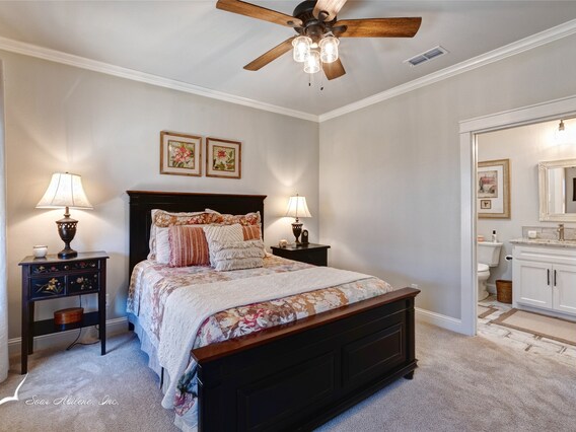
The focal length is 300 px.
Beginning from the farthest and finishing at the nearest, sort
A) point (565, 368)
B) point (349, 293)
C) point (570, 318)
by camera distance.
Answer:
1. point (570, 318)
2. point (565, 368)
3. point (349, 293)

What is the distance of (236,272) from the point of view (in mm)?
2548

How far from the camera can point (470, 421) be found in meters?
1.88

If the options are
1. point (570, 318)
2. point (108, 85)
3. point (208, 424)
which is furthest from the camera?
point (570, 318)

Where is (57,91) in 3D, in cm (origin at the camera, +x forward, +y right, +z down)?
(279, -221, -119)

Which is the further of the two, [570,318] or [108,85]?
[570,318]

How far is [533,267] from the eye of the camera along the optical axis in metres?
3.84

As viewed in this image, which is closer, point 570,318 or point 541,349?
point 541,349

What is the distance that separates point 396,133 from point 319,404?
10.2ft

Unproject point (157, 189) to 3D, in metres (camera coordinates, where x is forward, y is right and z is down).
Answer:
(3.35, -1.48, -0.30)

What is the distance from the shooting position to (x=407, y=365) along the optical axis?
232 cm

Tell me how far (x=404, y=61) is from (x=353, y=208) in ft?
6.28

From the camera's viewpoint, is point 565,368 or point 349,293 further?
point 565,368

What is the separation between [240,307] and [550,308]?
13.0ft

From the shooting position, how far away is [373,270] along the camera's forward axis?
159 inches

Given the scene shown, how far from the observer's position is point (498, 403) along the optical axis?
2066 millimetres

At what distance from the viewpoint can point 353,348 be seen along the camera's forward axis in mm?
1958

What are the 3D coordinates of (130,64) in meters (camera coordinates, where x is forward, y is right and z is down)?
(2.99, -1.60, -1.54)

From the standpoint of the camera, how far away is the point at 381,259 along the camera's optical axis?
3.95 m

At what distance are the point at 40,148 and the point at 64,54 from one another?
926mm

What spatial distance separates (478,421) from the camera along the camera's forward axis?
6.18 feet

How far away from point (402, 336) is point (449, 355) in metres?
0.77

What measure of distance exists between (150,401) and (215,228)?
4.87ft
